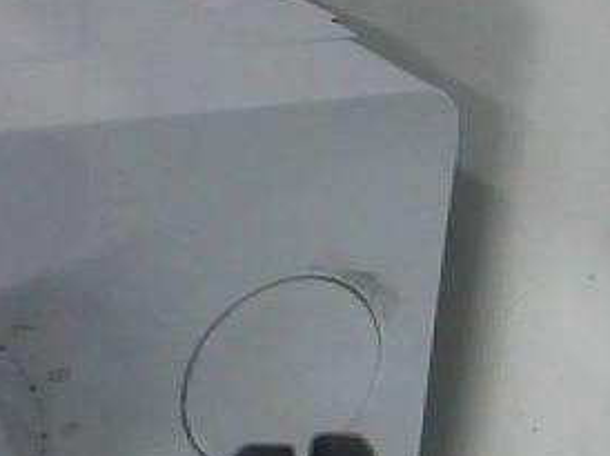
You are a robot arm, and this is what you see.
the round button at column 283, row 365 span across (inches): 1.3
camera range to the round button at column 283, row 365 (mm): 168
